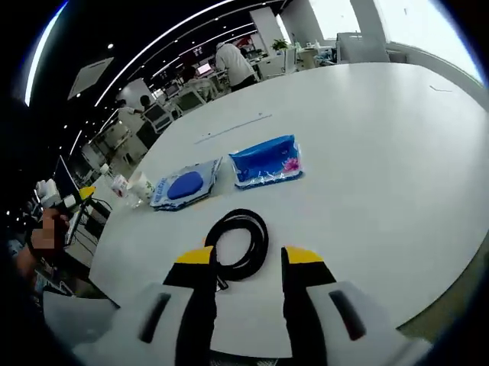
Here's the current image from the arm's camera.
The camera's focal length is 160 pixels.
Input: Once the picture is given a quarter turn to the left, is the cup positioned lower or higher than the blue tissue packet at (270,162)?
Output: lower
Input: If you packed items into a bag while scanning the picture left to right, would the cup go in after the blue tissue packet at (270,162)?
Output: no
